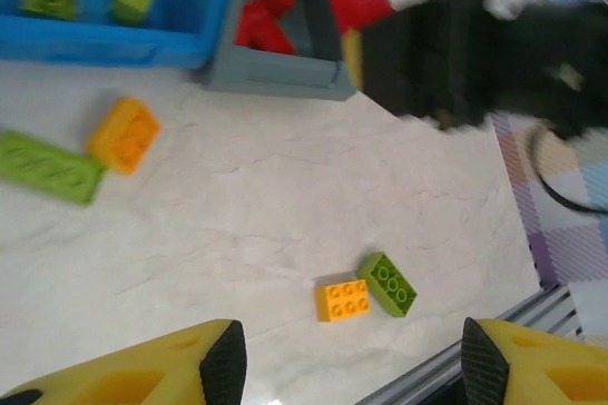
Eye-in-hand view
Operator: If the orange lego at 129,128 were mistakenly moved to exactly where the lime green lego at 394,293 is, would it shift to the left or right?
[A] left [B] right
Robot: B
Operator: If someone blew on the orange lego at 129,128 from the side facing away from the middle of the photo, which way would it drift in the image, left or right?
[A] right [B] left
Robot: A
